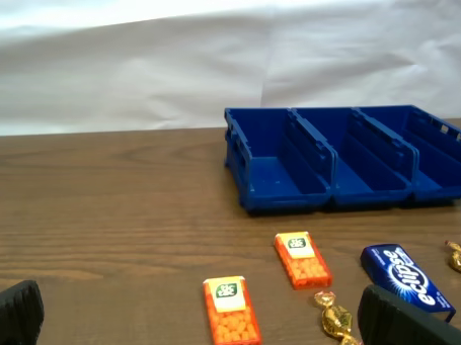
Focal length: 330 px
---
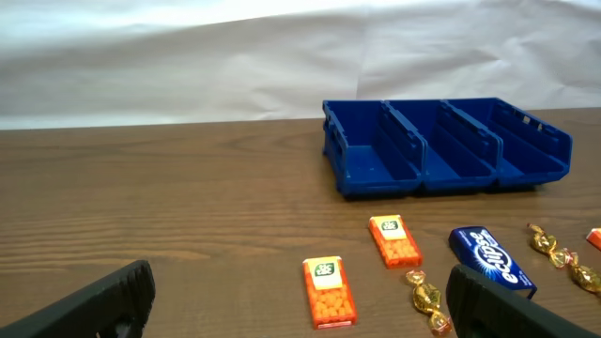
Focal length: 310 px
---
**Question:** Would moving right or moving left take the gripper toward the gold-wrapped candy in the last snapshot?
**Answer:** Right

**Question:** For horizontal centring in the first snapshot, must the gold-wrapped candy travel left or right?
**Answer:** Left

